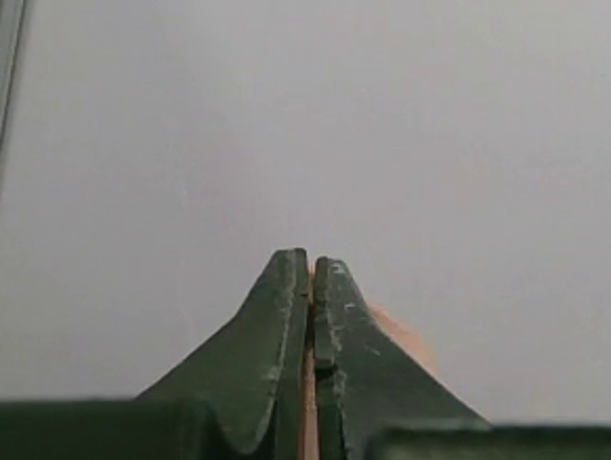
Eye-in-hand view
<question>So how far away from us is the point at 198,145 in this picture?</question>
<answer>0.641 m.</answer>
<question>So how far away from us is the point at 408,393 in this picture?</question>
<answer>0.088 m.</answer>
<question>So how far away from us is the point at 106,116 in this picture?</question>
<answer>0.632 m.</answer>
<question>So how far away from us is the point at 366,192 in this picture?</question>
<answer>0.656 m.</answer>
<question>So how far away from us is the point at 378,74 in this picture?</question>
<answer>0.629 m.</answer>
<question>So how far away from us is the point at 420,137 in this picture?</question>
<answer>0.644 m.</answer>
